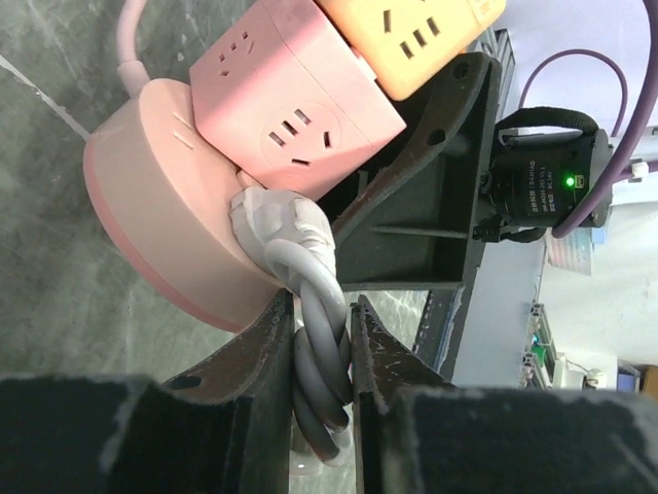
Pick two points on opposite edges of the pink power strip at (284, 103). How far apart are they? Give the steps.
Real size ≈ 5.5 cm
Edges: (225, 154), (349, 49)
Size in the image = √((349 - 225)² + (154 - 49)²) = 162 px
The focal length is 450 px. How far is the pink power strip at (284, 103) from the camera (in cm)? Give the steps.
Distance = focal length × real size / size in the image = 450 × 5.5 / 162 = 15.3 cm
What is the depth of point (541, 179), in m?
0.25
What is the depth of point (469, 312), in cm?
62.5
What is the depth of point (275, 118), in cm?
14.9
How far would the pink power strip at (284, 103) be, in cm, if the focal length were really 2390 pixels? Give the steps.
Distance = focal length × real size / size in the image = 2390 × 5.5 / 162 = 81.1 cm
